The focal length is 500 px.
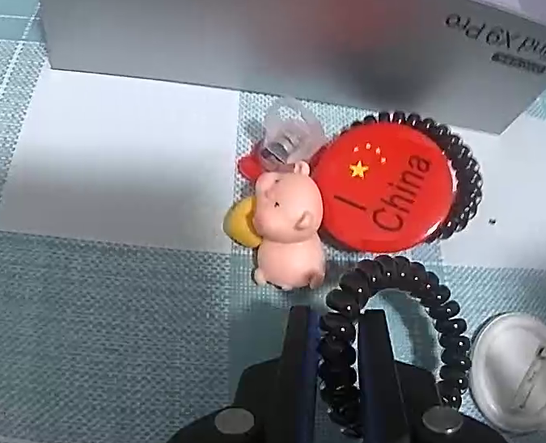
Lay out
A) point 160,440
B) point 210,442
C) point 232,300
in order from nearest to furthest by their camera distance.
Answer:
point 210,442
point 160,440
point 232,300

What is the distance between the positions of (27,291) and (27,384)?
1.04 inches

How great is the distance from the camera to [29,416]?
11.6 centimetres

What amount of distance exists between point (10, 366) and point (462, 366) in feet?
0.414

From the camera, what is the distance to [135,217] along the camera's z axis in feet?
0.479

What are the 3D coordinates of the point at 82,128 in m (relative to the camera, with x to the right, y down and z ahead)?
(-0.063, -0.030, 0.154)

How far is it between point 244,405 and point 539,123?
187 millimetres

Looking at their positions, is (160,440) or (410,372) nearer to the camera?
(410,372)

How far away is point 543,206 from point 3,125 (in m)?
0.204

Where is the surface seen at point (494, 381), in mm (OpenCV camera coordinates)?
(71, 53, 145)

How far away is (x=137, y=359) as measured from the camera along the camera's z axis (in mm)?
130

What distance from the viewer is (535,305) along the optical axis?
16.1cm

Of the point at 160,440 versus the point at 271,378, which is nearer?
the point at 271,378

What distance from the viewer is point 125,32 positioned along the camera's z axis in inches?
5.72

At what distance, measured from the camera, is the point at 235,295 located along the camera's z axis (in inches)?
5.64

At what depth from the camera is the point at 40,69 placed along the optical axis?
0.159m

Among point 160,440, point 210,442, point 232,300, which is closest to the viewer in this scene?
point 210,442

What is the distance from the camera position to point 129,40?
0.149m

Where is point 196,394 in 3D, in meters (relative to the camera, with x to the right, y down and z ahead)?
(-0.022, 0.047, 0.129)

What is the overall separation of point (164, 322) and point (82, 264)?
0.096ft

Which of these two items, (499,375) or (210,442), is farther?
(499,375)

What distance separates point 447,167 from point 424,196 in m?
0.012

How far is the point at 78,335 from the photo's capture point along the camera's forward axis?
0.421ft
